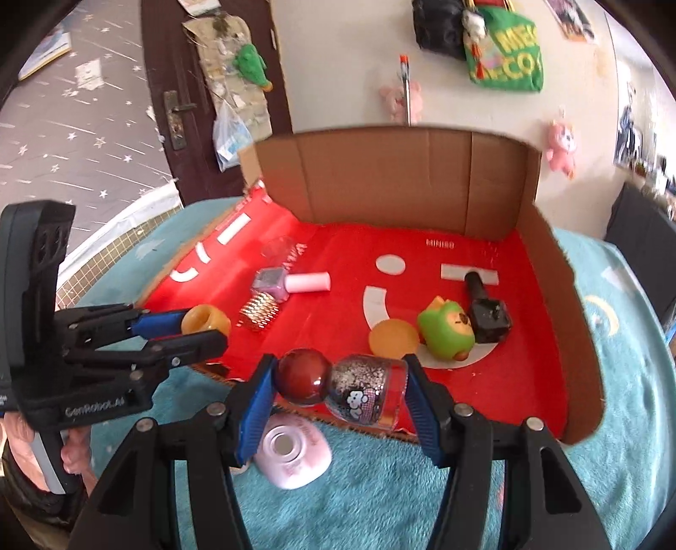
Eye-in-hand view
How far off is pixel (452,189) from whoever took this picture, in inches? 10.5
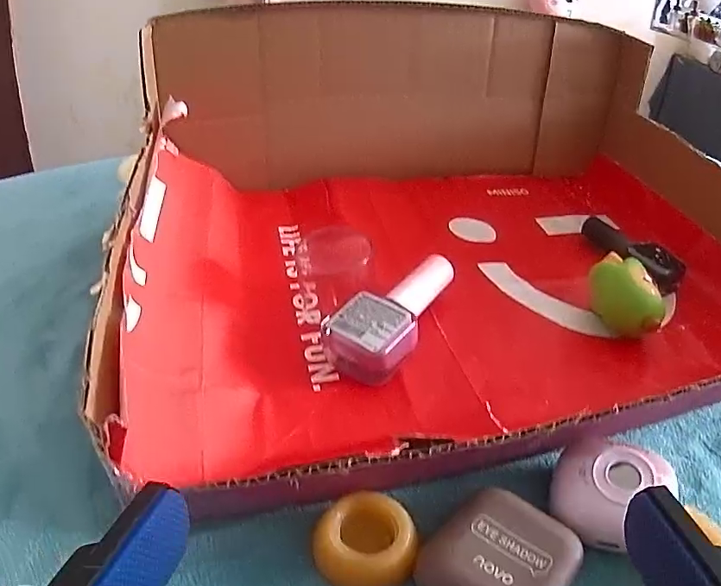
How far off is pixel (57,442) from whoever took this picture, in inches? 7.9
